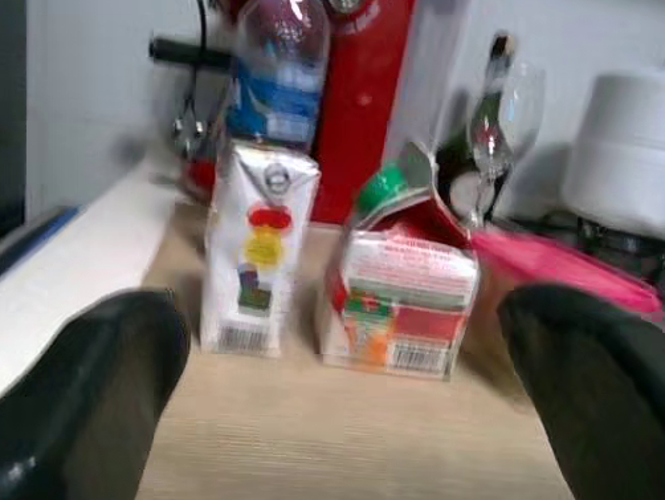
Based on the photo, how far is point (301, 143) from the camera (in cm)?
34.3

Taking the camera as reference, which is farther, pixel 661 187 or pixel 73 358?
pixel 661 187

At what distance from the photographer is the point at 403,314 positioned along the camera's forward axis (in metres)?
0.26

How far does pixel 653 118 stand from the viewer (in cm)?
57.5

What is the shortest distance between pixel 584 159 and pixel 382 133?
0.872ft

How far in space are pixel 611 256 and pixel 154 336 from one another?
600mm

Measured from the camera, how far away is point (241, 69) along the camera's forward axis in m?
0.33

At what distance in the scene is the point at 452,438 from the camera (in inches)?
9.23

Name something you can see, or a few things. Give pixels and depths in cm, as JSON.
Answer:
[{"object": "gable carton", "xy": [396, 280], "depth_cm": 25.4}, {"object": "tall carton", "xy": [261, 248], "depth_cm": 24.6}]

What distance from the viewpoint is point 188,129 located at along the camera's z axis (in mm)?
540

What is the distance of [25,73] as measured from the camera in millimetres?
607

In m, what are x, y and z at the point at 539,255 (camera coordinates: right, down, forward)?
(0.113, 0.003, 0.295)

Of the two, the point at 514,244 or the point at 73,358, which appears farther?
the point at 514,244

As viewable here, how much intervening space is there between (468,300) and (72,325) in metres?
0.21

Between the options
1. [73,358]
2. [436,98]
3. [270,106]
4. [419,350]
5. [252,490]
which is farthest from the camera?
[436,98]

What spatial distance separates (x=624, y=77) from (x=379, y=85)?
28.7cm

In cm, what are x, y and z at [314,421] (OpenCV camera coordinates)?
(-0.7, 7.1, 22.3)

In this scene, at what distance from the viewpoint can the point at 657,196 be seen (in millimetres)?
582
